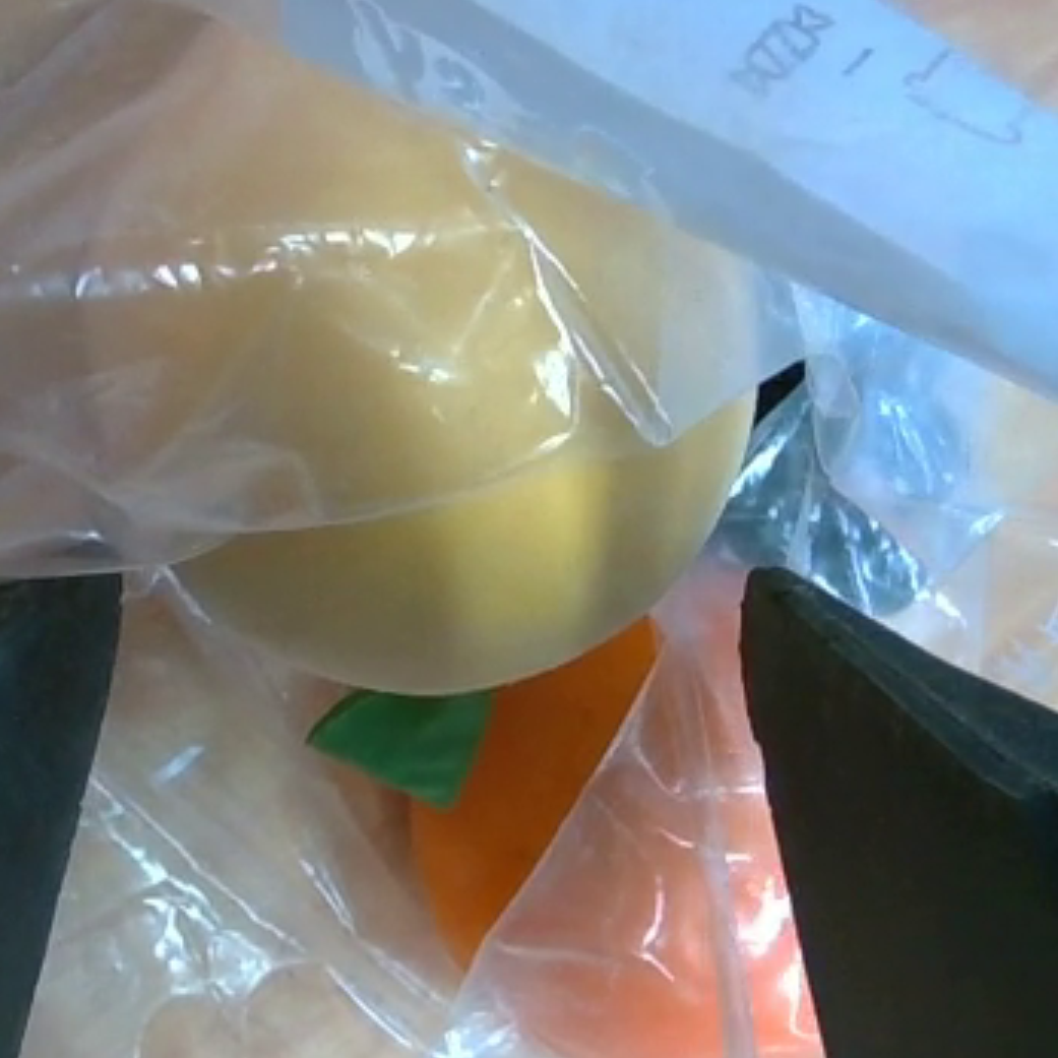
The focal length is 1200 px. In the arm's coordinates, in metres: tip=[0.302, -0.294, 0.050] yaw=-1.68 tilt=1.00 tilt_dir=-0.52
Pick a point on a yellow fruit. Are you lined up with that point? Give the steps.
Yellow fruit: at (443, 458)
Spot straight below the gripper: (424, 582)
Error right in the picture ≈ -0.008 m
Error up in the picture ≈ 0.016 m
Picture right, in the arm's axes = (cos(yaw), sin(yaw)) = (cos(-1.68), sin(-1.68)) = (-0.109, -0.994)
Picture up, in the arm's axes = (-sin(yaw), cos(yaw)) = (0.994, -0.109)
Move = error right * picture right + error up * picture up = -0.008 * (-0.109, -0.994) + 0.016 * (0.994, -0.109) = (0.017, 0.006) m
Goal = tip + move = (0.302, -0.294) + (0.017, 0.006) = (0.319, -0.288) m
Distance to move = sqrt(0.017^2 + 0.006^2) = 0.018 m
Lined up (within 0.02 m)? 0.018 < 0.02, so yes
